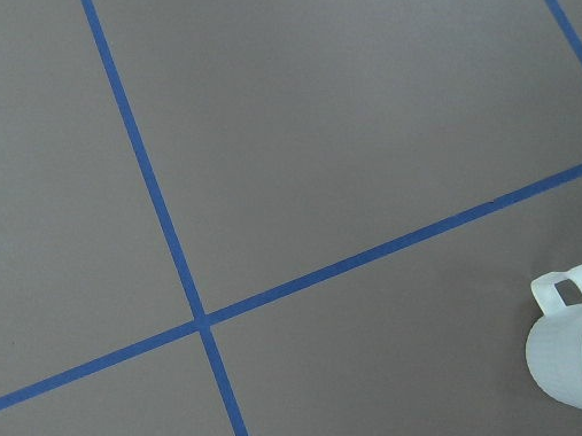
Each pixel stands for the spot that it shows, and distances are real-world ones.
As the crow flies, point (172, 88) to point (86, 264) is 178 millimetres.
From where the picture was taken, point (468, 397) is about 436 millimetres away.
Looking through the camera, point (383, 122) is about 484 millimetres away.
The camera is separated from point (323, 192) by 472 millimetres.
